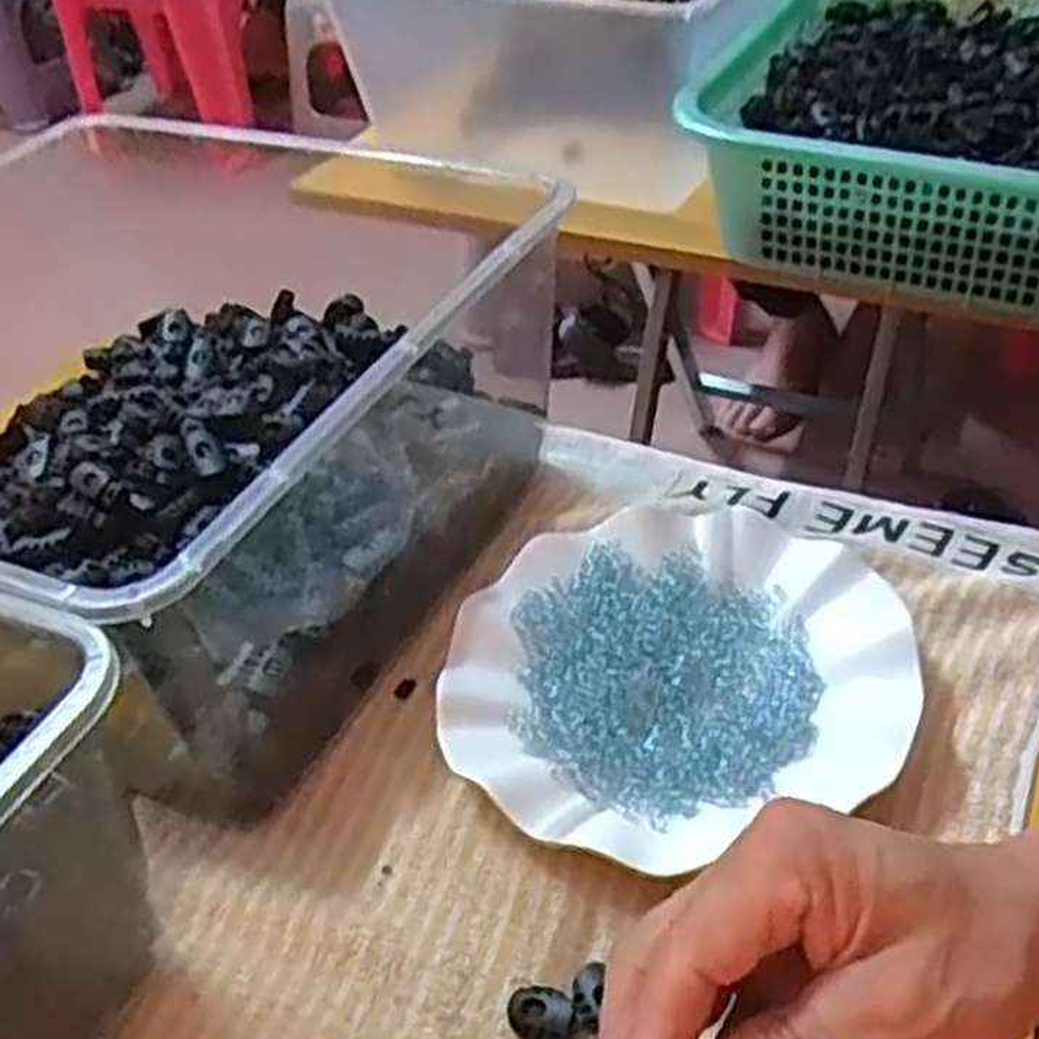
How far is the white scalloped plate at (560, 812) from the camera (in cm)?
46.3
